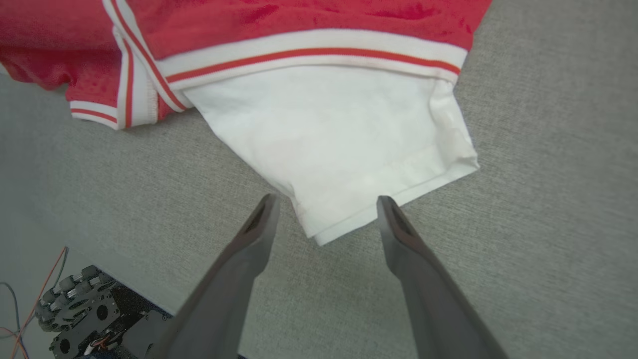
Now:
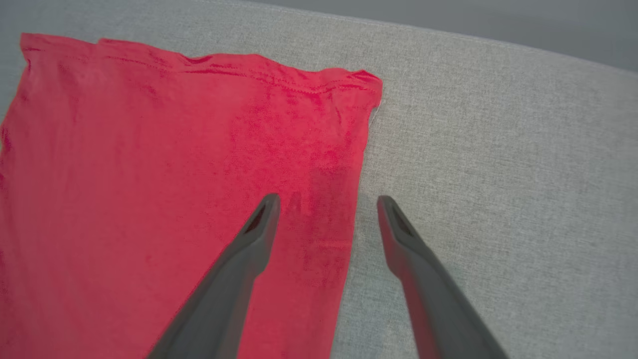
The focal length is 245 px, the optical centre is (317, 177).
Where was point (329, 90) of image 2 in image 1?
out of view
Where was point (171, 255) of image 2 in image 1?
out of view
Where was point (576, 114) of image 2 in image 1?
out of view
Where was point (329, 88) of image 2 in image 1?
out of view
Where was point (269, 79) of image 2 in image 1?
out of view
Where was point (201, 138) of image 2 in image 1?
out of view
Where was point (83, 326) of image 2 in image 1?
out of view
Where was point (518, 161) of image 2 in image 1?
out of view
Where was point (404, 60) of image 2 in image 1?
out of view
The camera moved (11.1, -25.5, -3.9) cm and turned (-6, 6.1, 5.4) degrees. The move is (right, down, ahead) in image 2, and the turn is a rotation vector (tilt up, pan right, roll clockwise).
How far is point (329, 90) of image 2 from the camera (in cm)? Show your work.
Same point in image 1: out of view, so can't triangulate
Estimated depth ≈ 19.3 cm
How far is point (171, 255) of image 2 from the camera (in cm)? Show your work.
Same point in image 1: out of view, so can't triangulate
Estimated depth ≈ 17.3 cm
